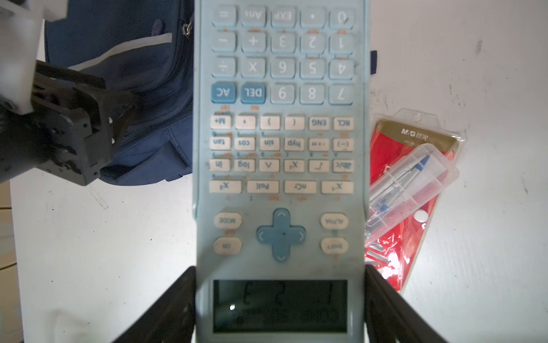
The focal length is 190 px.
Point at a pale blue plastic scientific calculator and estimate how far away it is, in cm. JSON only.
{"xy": [280, 175], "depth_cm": 7.9}
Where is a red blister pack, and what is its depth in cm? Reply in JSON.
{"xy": [402, 131], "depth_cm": 21.1}
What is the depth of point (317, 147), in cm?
7.9
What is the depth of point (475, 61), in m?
0.197
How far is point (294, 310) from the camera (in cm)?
7.6
